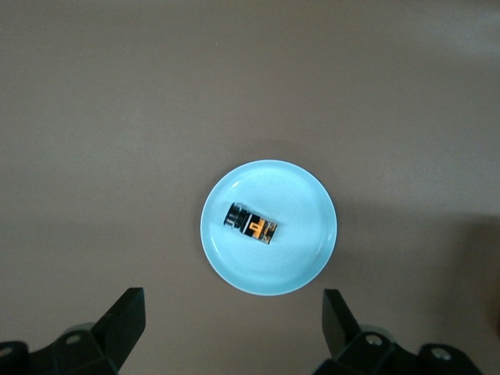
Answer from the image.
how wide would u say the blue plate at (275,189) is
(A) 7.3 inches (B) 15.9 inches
A
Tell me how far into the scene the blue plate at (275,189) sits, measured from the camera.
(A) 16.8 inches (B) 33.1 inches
A
